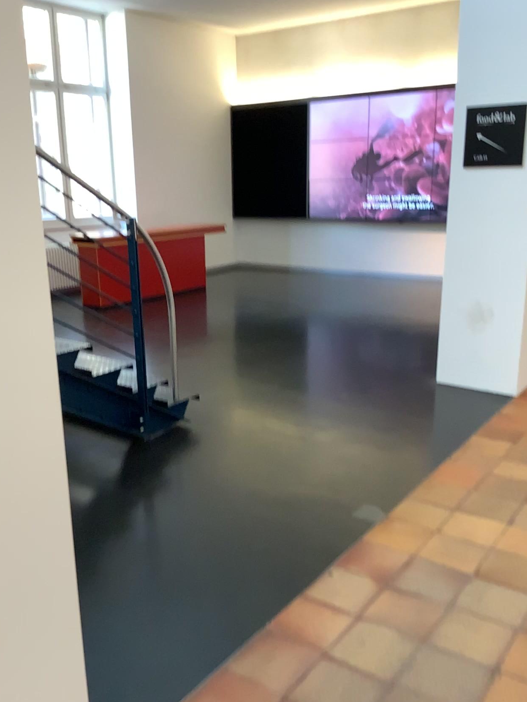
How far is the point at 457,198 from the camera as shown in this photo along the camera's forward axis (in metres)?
4.82

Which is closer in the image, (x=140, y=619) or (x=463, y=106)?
(x=140, y=619)

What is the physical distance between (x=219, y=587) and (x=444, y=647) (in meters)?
0.86

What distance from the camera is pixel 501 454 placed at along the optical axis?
12.8 feet

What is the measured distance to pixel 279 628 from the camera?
7.86 ft

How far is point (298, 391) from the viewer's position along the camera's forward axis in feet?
16.2

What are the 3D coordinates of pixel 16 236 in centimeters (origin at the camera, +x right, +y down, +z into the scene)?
(-51, -24, 138)

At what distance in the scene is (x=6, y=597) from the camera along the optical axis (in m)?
1.48

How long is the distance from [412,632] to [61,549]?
4.50ft

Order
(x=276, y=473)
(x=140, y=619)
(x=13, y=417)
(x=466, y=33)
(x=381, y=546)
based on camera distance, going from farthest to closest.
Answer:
(x=466, y=33) → (x=276, y=473) → (x=381, y=546) → (x=140, y=619) → (x=13, y=417)

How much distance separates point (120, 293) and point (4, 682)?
239 cm

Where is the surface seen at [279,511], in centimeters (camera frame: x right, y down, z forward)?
(8, 77, 322)

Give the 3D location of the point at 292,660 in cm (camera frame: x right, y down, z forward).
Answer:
(9, 103, 223)

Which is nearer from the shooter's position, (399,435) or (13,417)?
(13,417)

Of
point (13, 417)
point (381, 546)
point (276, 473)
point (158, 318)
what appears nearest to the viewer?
point (13, 417)

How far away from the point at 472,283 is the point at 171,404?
7.73ft

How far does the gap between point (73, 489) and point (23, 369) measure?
6.96 feet

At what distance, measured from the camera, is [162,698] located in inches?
81.3

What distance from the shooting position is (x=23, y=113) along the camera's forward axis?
1363mm

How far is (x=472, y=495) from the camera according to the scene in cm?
340

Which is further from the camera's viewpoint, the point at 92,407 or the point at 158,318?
the point at 158,318

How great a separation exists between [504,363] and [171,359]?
2.38 m

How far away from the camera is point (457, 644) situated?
2302mm
